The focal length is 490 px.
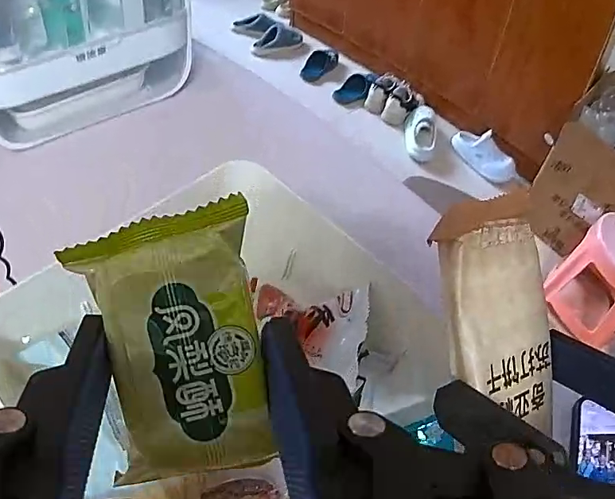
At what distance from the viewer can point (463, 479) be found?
77mm

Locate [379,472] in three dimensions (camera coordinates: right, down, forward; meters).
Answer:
(0.013, 0.035, 0.072)

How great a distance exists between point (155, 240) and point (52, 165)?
0.419 m

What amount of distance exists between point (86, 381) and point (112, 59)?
0.437 meters

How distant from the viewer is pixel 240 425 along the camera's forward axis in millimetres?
108

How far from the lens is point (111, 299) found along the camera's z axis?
10.6 cm

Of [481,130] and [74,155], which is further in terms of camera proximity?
[481,130]

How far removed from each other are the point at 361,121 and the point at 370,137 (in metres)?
0.093

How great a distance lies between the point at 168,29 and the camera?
1.513 feet

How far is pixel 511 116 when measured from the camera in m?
1.652

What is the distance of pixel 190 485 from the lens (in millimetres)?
267

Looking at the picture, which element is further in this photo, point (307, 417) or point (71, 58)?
point (71, 58)

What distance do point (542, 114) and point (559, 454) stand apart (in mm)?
1719

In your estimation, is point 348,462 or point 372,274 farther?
point 372,274

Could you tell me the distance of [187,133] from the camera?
1.677ft

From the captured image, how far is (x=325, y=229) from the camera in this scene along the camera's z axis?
1.149 ft

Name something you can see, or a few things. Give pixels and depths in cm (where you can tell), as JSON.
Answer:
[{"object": "phone", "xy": [603, 444]}, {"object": "cracker packet", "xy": [497, 307], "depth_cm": 16.7}, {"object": "white tray", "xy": [21, 307], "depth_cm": 27.8}, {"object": "green pastry packet", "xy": [184, 330], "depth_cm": 10.9}]

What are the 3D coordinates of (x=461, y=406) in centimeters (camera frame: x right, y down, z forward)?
(5.2, 5.0, 14.9)
